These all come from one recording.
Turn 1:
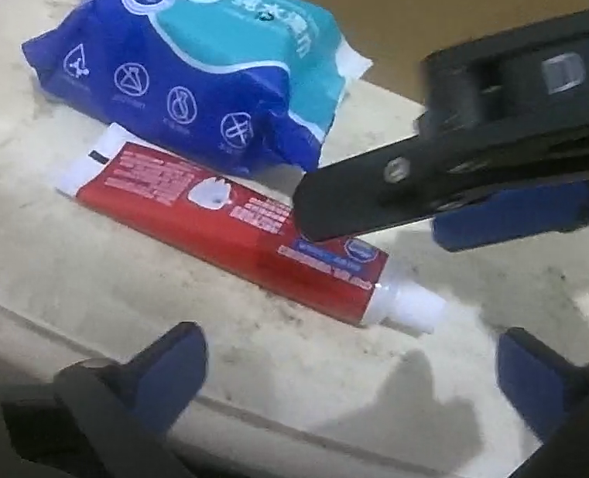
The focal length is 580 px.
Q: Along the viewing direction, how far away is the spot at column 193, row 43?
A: 20.6 cm
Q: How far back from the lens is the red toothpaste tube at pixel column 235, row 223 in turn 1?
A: 21.2 cm
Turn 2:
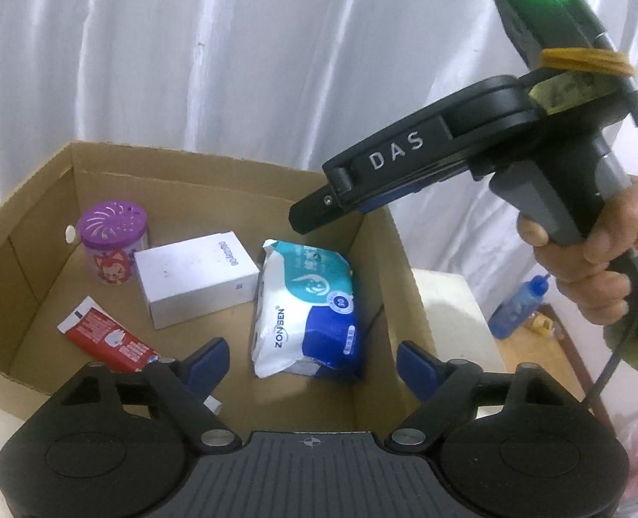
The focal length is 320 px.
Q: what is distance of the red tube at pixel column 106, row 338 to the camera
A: 20.2 cm
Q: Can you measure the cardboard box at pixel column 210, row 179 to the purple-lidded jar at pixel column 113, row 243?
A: 10.1 cm
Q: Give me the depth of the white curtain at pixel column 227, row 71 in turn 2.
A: 32.2 cm
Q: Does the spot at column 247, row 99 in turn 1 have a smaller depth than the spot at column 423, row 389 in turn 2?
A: no
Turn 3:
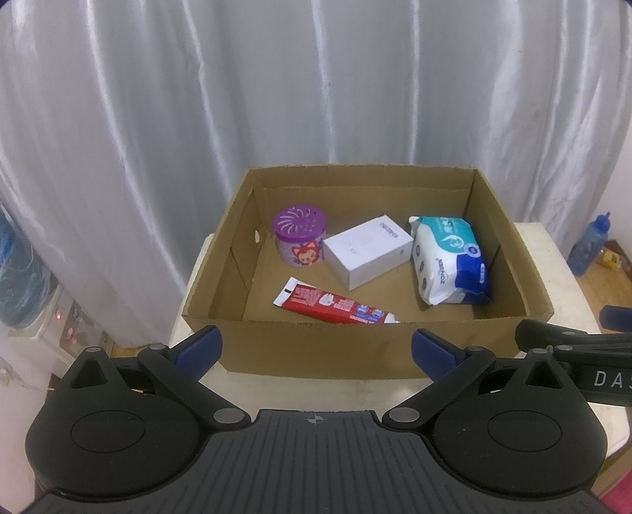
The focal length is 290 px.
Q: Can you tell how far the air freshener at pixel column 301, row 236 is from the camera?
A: 35.4 cm
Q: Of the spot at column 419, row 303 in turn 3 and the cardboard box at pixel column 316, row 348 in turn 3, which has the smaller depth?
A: the cardboard box at pixel column 316, row 348 in turn 3
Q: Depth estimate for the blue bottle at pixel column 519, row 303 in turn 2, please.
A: 97.2 cm
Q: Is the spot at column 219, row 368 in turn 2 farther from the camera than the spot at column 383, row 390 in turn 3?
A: no
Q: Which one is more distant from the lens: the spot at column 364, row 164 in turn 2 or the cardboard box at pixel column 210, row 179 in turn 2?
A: the cardboard box at pixel column 210, row 179 in turn 2
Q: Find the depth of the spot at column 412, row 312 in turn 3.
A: 32.5 cm
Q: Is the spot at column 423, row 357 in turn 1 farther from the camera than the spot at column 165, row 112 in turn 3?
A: no
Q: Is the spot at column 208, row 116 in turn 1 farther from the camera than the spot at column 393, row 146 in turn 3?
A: no
